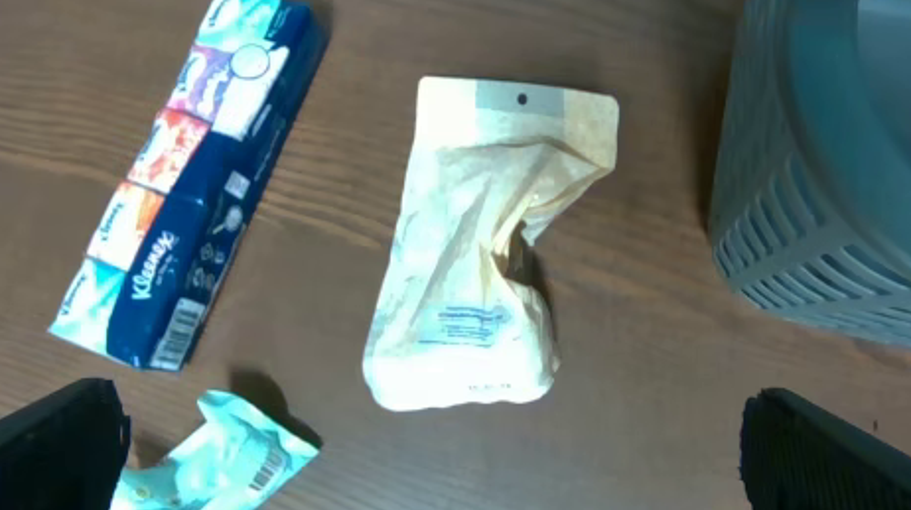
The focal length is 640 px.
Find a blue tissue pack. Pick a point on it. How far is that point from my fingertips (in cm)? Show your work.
Where the fingertips would meet: at (425, 419), depth ≈ 9.5 cm
Blue tissue pack: at (192, 201), depth ≈ 41.2 cm
Ahead = object depth - fingertip depth = 41.2 - 9.5 = 31.7 cm
Right of the fingertips ≈ -15.4 cm
Down from the fingertips ≈ -2.8 cm
Straight-line distance = √(ahead² + right² + down²) = √(31.7² + (-15.4)² + (-2.8)²) = 35.4 cm
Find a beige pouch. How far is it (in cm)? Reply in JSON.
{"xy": [484, 239], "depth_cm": 38.8}
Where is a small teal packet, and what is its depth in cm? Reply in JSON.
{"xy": [217, 457], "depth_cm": 38.5}
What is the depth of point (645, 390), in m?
0.397
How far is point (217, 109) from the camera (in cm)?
42.7
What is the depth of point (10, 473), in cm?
7.2
